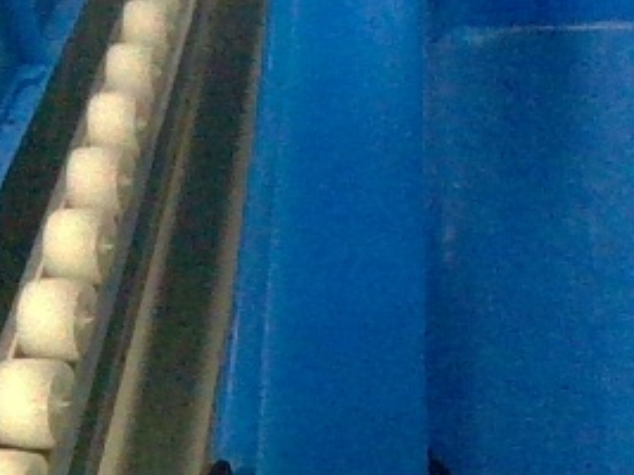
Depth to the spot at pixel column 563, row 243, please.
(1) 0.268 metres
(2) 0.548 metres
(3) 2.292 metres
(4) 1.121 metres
(1) 0.268 metres
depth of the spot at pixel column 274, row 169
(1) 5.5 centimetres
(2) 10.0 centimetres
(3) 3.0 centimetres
(2) 10.0 centimetres
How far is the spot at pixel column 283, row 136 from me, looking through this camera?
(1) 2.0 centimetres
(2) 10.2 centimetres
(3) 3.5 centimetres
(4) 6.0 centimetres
(2) 10.2 centimetres
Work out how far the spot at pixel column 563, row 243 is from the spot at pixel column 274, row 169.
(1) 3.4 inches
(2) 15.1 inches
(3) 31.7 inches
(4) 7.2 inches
(4) 7.2 inches
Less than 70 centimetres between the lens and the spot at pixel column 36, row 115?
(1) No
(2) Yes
(2) Yes
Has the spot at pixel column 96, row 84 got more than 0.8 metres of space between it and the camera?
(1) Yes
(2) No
(2) No
